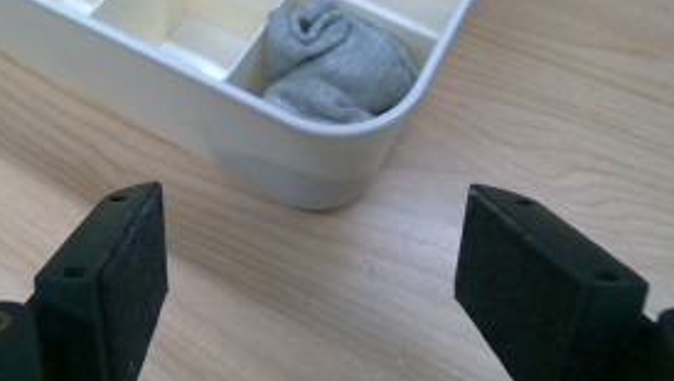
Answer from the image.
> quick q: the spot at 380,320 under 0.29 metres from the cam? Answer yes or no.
Yes
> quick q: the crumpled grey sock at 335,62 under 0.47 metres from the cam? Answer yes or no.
Yes
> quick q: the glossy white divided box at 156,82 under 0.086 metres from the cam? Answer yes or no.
No
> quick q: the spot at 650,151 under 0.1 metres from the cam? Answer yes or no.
No
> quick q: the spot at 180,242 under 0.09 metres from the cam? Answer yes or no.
No
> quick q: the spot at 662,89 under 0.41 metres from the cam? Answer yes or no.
Yes
